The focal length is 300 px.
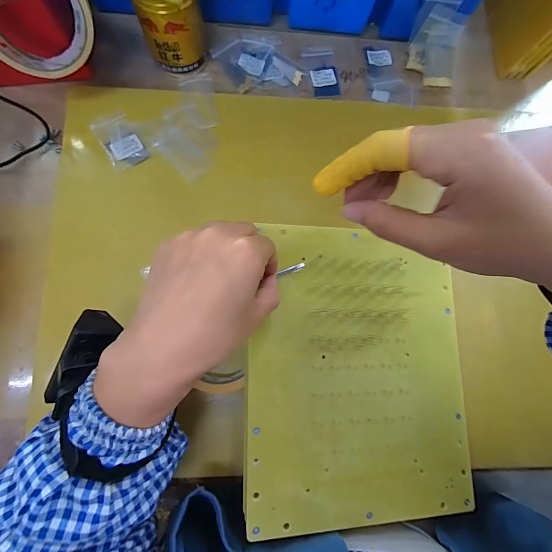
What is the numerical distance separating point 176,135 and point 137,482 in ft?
1.024

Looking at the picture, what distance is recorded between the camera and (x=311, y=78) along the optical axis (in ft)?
1.179

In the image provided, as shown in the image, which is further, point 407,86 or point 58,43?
point 407,86

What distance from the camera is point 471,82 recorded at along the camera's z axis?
385mm

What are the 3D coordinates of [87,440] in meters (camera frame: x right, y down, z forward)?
(-0.104, 0.091, 0.169)

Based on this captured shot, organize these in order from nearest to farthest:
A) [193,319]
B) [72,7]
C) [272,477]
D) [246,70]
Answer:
[193,319] < [272,477] < [72,7] < [246,70]

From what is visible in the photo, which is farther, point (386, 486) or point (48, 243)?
point (48, 243)

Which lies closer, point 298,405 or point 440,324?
point 298,405

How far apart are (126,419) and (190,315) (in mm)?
67

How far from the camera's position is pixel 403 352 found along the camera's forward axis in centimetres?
27.3

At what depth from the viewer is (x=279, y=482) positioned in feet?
0.779

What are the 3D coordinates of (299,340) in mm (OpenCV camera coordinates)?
(20, 54, 254)

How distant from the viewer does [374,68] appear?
367mm

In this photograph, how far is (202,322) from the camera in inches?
6.59

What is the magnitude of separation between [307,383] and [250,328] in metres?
0.089

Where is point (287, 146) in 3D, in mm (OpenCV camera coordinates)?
(12, -144, 336)

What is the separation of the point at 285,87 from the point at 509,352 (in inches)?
15.32

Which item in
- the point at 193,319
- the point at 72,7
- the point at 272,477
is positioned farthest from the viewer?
the point at 72,7

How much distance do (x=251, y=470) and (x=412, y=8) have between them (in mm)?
493

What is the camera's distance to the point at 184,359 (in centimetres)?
16.2

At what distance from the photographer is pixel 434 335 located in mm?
280

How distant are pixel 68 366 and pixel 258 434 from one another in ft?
0.474

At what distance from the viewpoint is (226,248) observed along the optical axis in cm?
17.3
